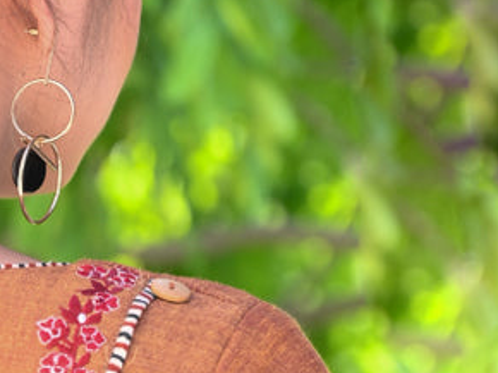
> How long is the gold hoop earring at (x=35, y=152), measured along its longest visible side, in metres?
0.064 meters
